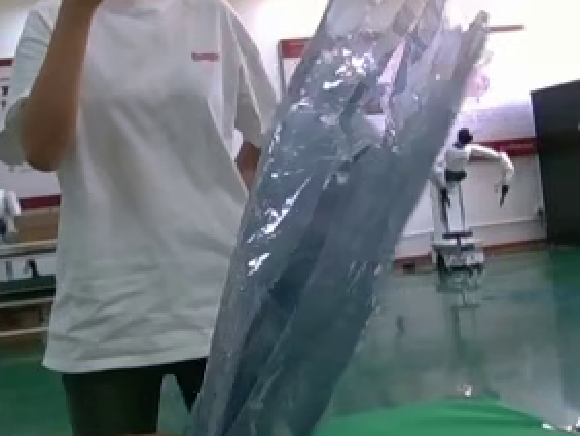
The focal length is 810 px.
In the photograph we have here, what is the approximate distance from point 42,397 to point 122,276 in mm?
4198

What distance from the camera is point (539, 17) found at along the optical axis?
9711 millimetres

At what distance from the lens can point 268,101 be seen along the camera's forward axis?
155.1 centimetres

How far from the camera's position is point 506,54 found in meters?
9.577

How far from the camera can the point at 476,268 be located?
28.418ft

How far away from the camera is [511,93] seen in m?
9.509

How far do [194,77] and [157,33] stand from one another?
0.103 meters

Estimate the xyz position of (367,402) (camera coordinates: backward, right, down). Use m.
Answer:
(-4.418, 0.390, 0.971)

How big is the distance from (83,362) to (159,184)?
1.057 ft

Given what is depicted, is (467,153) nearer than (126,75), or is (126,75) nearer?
(126,75)

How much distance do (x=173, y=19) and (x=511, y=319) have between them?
5181 millimetres

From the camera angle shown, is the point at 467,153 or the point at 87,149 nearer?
the point at 87,149

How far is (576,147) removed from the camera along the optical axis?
29.691 ft

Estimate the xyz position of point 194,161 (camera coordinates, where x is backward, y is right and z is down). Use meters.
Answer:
(-1.373, -0.165, -0.097)

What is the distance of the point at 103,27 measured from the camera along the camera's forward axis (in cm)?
137.2

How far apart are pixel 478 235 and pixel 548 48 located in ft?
7.702

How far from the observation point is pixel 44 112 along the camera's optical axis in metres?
1.188

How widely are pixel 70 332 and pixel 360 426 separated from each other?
511 millimetres

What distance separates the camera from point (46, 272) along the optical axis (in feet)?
23.716

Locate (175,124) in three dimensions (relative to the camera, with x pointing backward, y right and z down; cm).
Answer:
(-136.2, -19.6, -15.9)
